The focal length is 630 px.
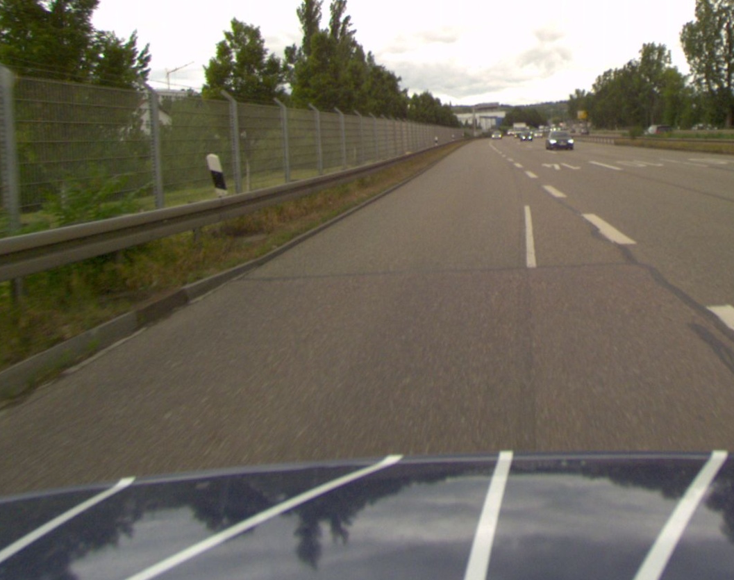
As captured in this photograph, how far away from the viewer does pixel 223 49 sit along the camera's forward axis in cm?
1825

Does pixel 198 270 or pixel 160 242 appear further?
pixel 198 270

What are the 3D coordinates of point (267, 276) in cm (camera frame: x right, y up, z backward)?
(-112, 21, -823)

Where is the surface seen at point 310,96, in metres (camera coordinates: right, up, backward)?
(-2.26, 7.79, -25.81)

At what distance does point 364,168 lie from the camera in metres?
18.1

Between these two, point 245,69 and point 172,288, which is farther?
point 245,69

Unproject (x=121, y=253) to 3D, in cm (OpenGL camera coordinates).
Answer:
(-222, 41, -668)

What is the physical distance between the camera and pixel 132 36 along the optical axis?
4249 cm

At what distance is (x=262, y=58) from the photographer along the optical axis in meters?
18.2

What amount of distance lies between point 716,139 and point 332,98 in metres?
20.1

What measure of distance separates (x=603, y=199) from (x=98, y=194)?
949 centimetres

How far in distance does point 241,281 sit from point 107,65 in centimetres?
585

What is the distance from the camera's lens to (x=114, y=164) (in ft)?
26.6

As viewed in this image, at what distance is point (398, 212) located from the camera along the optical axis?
13.3 meters

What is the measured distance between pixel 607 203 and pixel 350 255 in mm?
5860

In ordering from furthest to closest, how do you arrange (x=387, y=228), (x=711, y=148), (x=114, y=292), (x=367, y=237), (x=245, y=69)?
(x=711, y=148)
(x=245, y=69)
(x=387, y=228)
(x=367, y=237)
(x=114, y=292)

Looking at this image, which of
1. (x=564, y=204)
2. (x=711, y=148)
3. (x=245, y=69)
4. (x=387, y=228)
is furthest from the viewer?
(x=711, y=148)

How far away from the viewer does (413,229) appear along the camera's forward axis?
10.9 meters

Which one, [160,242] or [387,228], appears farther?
[387,228]

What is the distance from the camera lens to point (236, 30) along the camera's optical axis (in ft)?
59.7

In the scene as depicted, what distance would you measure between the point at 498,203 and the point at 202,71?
971cm

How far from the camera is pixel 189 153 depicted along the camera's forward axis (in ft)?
32.2

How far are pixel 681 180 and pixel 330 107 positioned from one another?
14.9m
